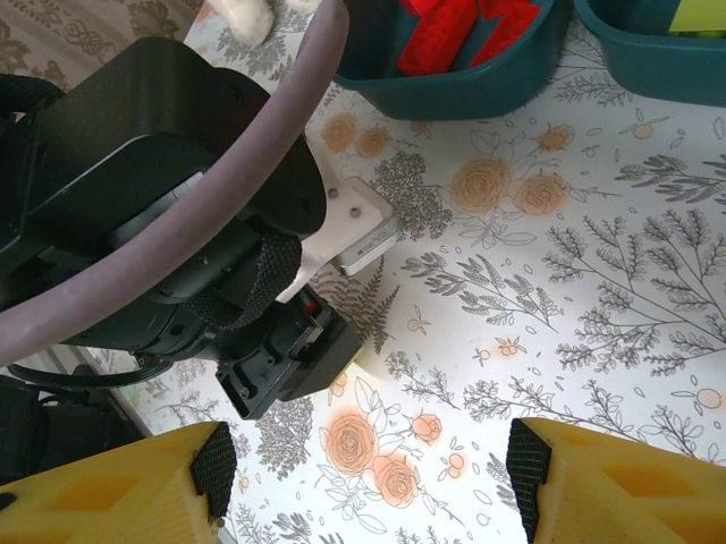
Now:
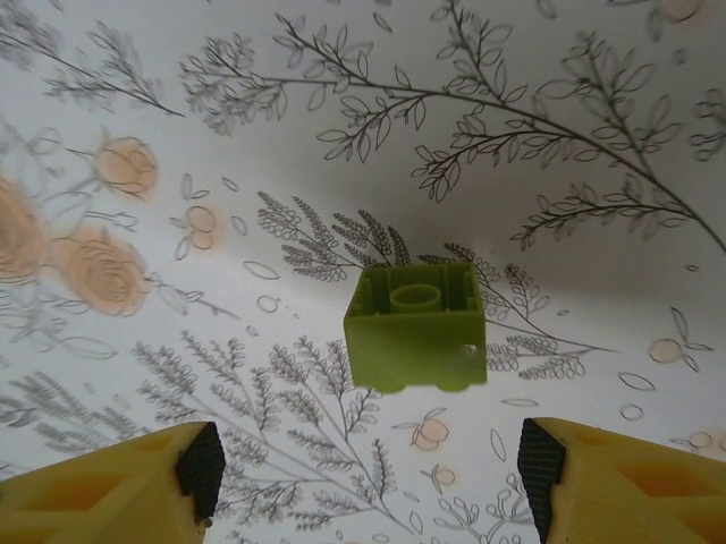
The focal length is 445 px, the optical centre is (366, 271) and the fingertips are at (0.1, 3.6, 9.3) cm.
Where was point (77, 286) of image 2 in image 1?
[380, 484]
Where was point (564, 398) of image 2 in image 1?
out of view
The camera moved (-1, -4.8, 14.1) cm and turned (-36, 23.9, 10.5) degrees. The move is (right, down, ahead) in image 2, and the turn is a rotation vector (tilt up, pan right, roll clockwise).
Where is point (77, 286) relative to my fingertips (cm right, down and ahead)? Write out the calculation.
In image 1: (380, 484)
Lens distortion: small
Without the rotation = (380, 484) rotated by (36, -23.9, -10.5) degrees = (200, 202)
Parallax in x = 200 - 77 = 123 px
Pixels from centre = 200 - 366 = -166 px
Depth = (focal length * move right - pixels from centre * move ahead) / parallax = (445 * (-1) - (-166) * 14.1) / 123 = (-445 - (-2340.6)) / 123 = 1895.6 / 123 = 15.4 cm
Right of the camera = (x - centre x) * depth / focal length = (77 - 366) * 15.4 / 445 = -10.0 cm
Down from the camera = (y - centre y) * depth / focal length = (286 - 271) * 15.4 / 445 = 0.5 cm
From the fingertips = (right, down, depth) - fingertips = (-10.0, 0.5, 15.4) - (0.1, 3.6, 9.3) = (-10.1, -3.1, 6.1) cm
Between the fingers? no
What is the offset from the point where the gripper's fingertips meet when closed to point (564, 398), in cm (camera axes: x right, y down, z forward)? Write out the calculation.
In image 1: out of view, so can't triangulate
Depth by eye ~ 13.6 cm
Right of the camera = (x - centre x) * depth / focal length = (564 - 366) * 13.6 / 445 = 6.1 cm
Down from the camera = (y - centre y) * depth / focal length = (398 - 271) * 13.6 / 445 = 3.9 cm
From the fingertips = (right, down, depth) - fingertips = (6.1, 3.9, 13.6) - (0.1, 3.6, 9.3) = (6.0, 0.3, 4.3) cm
Between the fingers? no
